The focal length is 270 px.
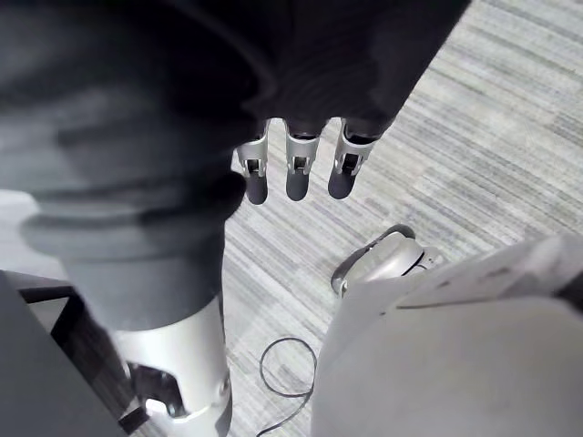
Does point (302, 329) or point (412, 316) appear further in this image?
point (302, 329)

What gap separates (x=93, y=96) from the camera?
0.129 ft

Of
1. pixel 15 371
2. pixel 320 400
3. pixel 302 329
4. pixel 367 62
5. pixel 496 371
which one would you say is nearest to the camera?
pixel 367 62

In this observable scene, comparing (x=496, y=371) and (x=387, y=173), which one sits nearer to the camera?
(x=496, y=371)

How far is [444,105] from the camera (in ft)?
1.832

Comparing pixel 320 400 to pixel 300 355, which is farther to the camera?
pixel 300 355

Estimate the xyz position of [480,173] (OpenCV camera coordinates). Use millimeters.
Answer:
(385, -110, 534)

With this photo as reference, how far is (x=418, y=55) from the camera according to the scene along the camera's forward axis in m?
0.069

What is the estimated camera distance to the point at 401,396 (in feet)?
0.460

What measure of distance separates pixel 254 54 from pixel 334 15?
0.060ft

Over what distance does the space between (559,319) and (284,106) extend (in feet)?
0.563

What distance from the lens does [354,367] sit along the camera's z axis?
0.177m

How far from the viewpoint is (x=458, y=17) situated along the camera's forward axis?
0.063 meters

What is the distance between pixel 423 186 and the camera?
566 millimetres

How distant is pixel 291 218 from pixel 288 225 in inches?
0.72

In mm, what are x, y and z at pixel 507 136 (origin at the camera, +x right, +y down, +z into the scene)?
(428, -178, 520)

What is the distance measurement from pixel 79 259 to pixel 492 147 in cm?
66.9

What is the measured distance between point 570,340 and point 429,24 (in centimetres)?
15.3

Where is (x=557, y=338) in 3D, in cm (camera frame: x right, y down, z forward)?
(12.9, 5.0, 12.7)

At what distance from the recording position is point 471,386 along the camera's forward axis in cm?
12.5

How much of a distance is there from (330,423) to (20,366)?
573mm

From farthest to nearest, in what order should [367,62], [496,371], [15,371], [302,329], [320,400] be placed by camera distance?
1. [302,329]
2. [15,371]
3. [320,400]
4. [496,371]
5. [367,62]

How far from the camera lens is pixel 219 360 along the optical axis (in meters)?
0.080
